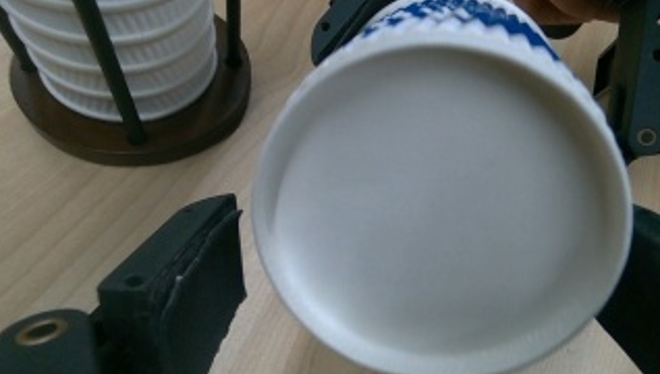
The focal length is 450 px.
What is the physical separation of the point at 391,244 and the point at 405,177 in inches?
0.43

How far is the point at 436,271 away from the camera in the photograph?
0.069 metres

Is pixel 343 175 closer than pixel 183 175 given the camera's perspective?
Yes

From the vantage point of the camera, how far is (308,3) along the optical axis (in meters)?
0.293

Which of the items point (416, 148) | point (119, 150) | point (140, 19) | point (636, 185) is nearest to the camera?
point (416, 148)

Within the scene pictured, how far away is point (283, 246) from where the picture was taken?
7.2cm

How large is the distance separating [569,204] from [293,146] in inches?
1.61

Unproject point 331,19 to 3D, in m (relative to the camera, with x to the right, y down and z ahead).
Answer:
(0.001, -0.052, 0.140)

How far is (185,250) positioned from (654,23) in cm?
13.3

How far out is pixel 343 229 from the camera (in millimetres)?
70

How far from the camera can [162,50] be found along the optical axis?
185 millimetres

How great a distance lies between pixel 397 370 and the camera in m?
0.071

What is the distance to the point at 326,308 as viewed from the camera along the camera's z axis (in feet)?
0.242

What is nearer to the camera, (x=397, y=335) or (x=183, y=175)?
(x=397, y=335)

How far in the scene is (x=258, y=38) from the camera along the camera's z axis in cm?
26.9

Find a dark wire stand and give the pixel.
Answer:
[181,123]

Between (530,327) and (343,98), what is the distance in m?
0.045

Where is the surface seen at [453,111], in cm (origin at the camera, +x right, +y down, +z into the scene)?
(1.7, -1.0, 6.1)
